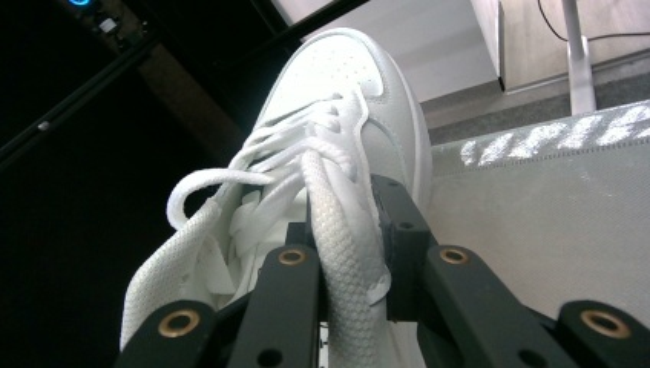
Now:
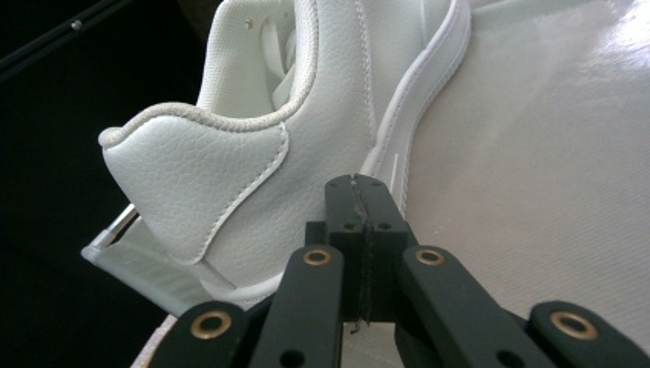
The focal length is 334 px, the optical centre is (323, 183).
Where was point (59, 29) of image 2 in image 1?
[26, 132]
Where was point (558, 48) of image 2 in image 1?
[588, 209]
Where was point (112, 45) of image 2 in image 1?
[83, 137]
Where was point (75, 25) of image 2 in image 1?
[42, 126]
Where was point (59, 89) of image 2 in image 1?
[29, 193]
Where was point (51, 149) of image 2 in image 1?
[25, 256]
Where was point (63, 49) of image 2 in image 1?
[31, 152]
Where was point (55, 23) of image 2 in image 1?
[21, 127]
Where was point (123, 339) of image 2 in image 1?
out of view
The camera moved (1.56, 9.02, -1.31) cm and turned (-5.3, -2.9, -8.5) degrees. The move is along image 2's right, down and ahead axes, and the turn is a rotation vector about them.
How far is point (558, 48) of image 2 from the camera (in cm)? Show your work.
Same point in image 1: (588, 209)
Lens distortion: small
With the camera's turn undone = (588, 209) rotated by (5.3, 2.9, 8.5) degrees = (609, 220)
Disparity in y = 220 - 48 = 172 px
Pixels from centre = 220 - 183 = 37 px
Depth = (focal length * move down - pixels from centre * move ahead) / disparity = (334 * 9.02 - 37 * (-1.31)) / 172 = (3012.68 - (-48.47)) / 172 = 3061.15 / 172 = 17.8 cm
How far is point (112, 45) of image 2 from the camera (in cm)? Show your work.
Same point in image 1: (83, 137)
Lens distortion: small
With the camera's turn undone = (83, 137) rotated by (5.3, 2.9, 8.5) degrees = (114, 74)
Disparity in y = 74 - 45 = 29 px
Pixels from centre = 74 - 183 = -109 px
Depth = (focal length * move down - pixels from centre * move ahead) / disparity = (334 * 9.02 - (-109) * (-1.31)) / 29 = (3012.68 - 142.79) / 29 = 2869.89 / 29 = 99.0 cm
